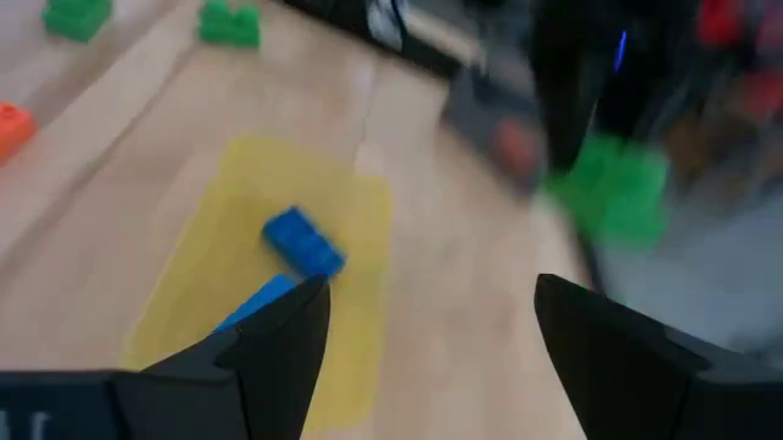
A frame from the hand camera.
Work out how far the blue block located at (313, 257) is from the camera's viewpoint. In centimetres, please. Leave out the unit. 29.9
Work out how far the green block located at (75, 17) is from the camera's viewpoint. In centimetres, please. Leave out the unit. 33.1
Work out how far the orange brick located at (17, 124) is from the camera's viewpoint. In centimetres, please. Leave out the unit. 26.0
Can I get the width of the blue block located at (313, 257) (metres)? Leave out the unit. 0.032
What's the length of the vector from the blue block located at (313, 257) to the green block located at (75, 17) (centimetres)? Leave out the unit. 29.0
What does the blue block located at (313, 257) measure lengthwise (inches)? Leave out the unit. 2.5
